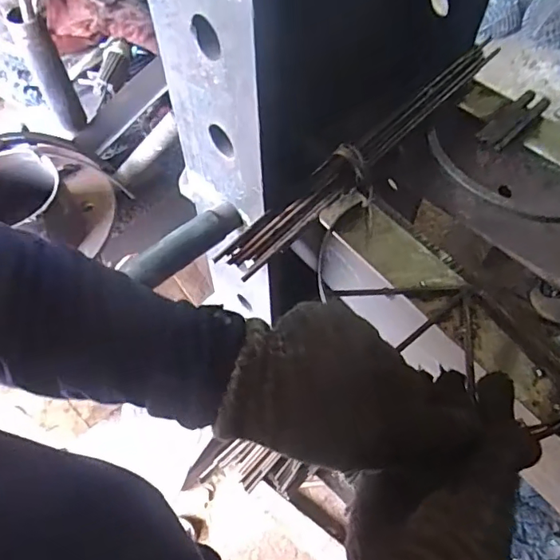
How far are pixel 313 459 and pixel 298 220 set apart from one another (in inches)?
8.52

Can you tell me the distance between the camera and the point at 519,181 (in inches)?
21.84

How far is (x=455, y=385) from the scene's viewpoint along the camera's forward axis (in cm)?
34.2

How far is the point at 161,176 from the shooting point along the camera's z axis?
720 mm

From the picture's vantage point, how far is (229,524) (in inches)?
46.54

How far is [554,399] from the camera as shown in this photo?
35.4 centimetres

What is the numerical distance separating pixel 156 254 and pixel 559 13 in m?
2.182

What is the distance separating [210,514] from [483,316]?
1.016m

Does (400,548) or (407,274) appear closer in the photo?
(400,548)

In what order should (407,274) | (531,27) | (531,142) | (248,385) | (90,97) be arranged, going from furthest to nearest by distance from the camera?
1. (531,27)
2. (90,97)
3. (531,142)
4. (407,274)
5. (248,385)

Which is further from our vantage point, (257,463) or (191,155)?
(257,463)

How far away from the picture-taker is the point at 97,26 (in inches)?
30.93

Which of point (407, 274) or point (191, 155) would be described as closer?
point (407, 274)

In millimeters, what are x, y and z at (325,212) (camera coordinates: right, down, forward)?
(41, -61, 450)

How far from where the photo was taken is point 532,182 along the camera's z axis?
0.550 metres

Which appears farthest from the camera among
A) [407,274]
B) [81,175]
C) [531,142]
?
[81,175]

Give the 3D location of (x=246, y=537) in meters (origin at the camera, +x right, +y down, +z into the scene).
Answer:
(-0.077, 0.599, 1.167)

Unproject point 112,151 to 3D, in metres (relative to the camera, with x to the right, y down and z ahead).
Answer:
(-0.248, -0.191, 0.742)

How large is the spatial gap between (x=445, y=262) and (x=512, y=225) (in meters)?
0.267

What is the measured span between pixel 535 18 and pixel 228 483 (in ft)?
6.925

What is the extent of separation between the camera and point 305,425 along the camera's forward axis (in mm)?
295

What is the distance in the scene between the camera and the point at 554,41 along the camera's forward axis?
6.514 feet

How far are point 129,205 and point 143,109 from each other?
0.140 m
